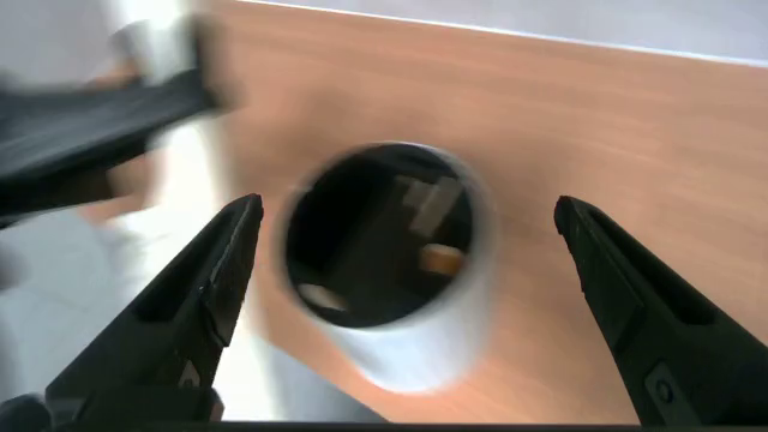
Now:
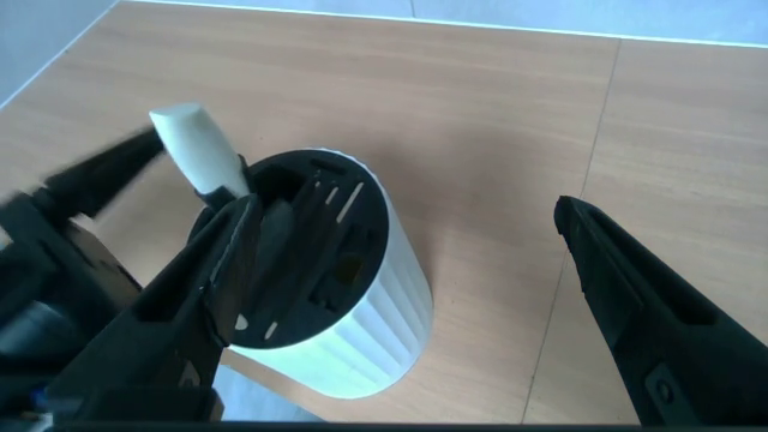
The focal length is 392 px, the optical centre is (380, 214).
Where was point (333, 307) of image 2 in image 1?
[420, 293]
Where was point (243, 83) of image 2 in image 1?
[306, 78]
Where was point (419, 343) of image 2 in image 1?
[475, 344]
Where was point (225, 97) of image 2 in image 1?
[288, 90]
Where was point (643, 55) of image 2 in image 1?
[721, 77]
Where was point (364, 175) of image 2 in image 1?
[452, 171]
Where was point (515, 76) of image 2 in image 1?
[582, 89]
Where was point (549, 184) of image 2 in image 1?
[616, 199]
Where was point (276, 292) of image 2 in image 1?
[364, 274]
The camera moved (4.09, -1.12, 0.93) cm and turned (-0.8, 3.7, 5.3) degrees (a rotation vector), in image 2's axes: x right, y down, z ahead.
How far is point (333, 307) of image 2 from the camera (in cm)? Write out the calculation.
Match in image 1: (420, 293)
Lens distortion: small
Corrected for the turn = (420, 293) rotated by (0.8, -3.7, -5.3) degrees = (401, 284)
Shift in x = 401 - 333 = 68 px
Pixels from centre = 401 - 380 = 21 px
Depth = (focal length × move right - pixels from centre × move ahead) / shift = (392 × 4.09 - 21 × 0.93) / 68 = (1603.28 - 19.53) / 68 = 1583.75 / 68 = 23.3 cm
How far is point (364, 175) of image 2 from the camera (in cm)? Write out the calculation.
Match in image 1: (452, 171)
Lens distortion: small
Corrected for the turn = (452, 171) rotated by (0.8, -3.7, -5.3) degrees = (422, 161)
Shift in x = 422 - 364 = 58 px
Pixels from centre = 422 - 380 = 42 px
Depth = (focal length × move right - pixels from centre × move ahead) / shift = (392 × 4.09 - 42 × 0.93) / 58 = (1603.28 - 39.06) / 58 = 1564.22 / 58 = 27.0 cm
